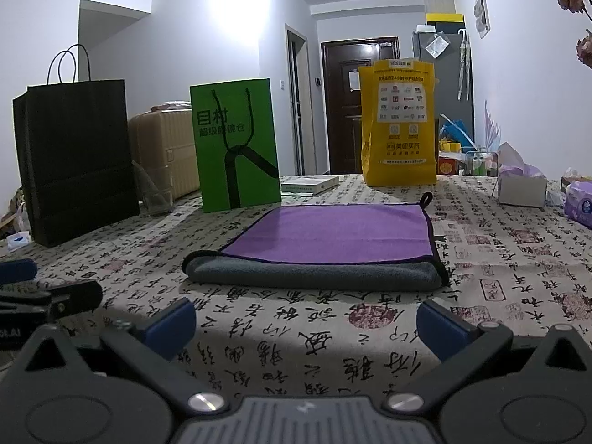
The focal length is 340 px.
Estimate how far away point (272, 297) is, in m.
0.338
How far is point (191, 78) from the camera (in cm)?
312.3
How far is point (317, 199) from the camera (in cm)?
73.5
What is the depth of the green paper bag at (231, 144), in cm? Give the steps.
True size ≈ 16.8 cm
Edges: (195, 149), (275, 140)
Apparent size = √((275 − 195)² + (149 − 140)²) = 81 px
Depth = focal length × true size ÷ apparent size = 340 × 16.8 ÷ 81 = 70.5 cm
